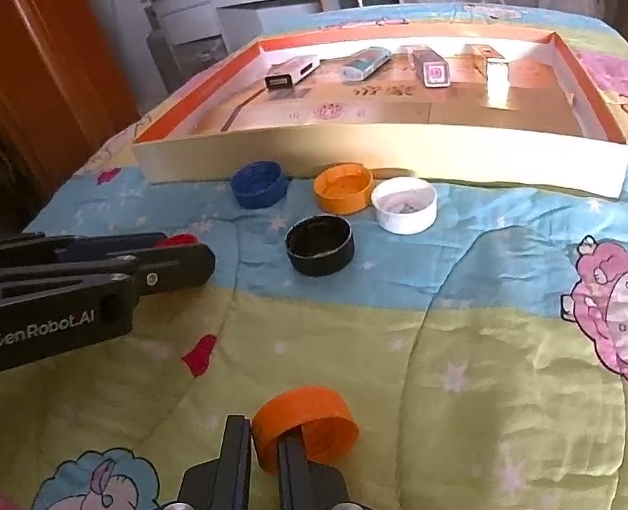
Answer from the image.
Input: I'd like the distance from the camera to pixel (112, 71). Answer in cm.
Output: 38.7 cm
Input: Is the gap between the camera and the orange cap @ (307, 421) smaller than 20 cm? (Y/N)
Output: Y
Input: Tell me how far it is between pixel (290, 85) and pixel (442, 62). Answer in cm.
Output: 13.1 cm
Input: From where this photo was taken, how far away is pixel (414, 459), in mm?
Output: 118 mm
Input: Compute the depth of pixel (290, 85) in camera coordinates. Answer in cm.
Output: 35.6 cm
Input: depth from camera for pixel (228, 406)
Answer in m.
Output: 0.146 m
